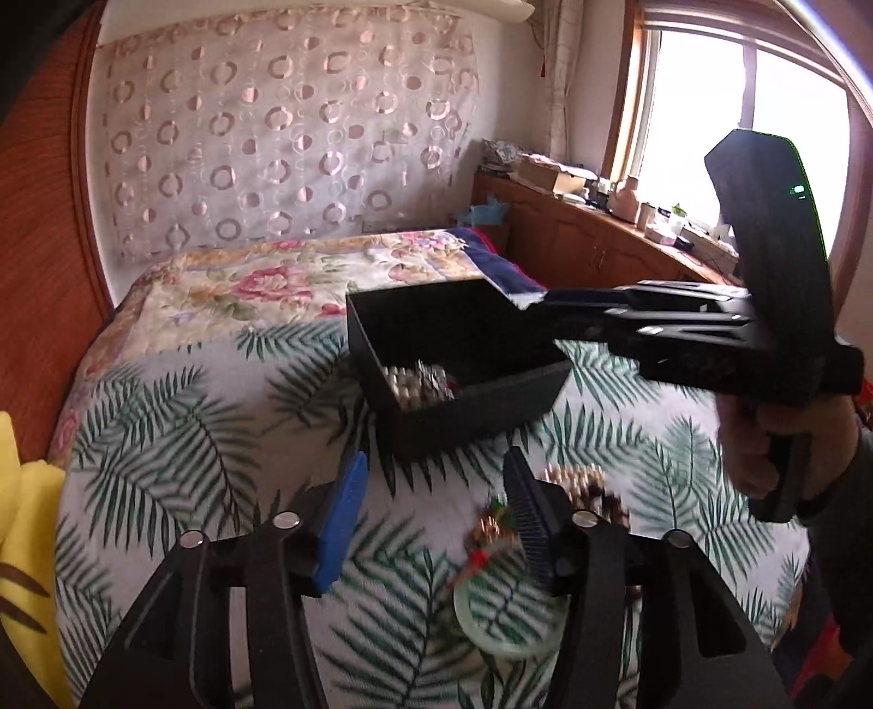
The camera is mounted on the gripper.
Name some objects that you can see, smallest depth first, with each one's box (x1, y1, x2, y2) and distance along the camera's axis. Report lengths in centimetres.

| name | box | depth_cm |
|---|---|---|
| pale green bangle | [453, 579, 567, 660] | 12.2 |
| floral blanket | [49, 230, 482, 467] | 80.1 |
| small potted plant | [669, 203, 687, 236] | 118.1 |
| pink vase | [608, 177, 641, 225] | 132.2 |
| cardboard box | [516, 155, 596, 194] | 148.5 |
| wooden cabinet | [472, 173, 728, 289] | 154.6 |

